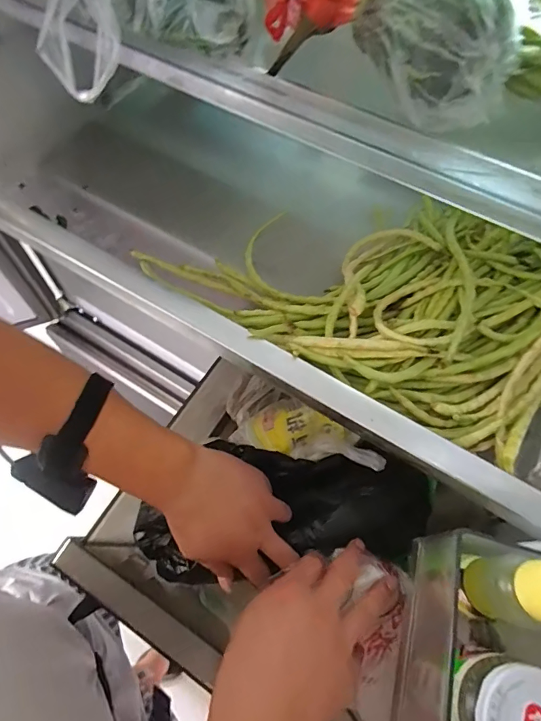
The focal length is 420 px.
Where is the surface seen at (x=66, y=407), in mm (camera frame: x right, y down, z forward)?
(-164, 37, 333)

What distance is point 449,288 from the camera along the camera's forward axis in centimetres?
45.2

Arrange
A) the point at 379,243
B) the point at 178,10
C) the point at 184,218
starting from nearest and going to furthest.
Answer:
the point at 178,10, the point at 379,243, the point at 184,218

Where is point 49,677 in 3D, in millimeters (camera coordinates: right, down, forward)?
(-169, 242, 324)

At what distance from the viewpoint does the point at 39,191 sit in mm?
546

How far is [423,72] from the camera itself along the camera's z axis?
332 mm

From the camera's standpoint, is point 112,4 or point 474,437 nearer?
point 112,4

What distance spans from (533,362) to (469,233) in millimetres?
170

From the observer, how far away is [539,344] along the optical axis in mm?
423

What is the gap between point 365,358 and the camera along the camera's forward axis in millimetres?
405

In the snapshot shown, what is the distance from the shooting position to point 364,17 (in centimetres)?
36.2

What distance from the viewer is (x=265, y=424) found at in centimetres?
53.9

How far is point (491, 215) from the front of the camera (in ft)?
0.92

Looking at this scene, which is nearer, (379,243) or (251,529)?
(251,529)

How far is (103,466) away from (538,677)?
1.049 ft

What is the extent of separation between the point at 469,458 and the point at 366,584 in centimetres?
14.9

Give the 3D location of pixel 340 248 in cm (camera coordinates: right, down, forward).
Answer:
(9.3, -15.1, 57.0)

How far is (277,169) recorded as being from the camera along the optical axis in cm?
61.7

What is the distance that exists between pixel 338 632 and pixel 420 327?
10.57 inches

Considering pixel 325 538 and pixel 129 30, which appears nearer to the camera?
pixel 129 30

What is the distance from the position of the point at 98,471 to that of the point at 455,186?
346 millimetres

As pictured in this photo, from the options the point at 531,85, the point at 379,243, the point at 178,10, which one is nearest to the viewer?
the point at 178,10

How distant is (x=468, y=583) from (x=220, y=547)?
0.21m
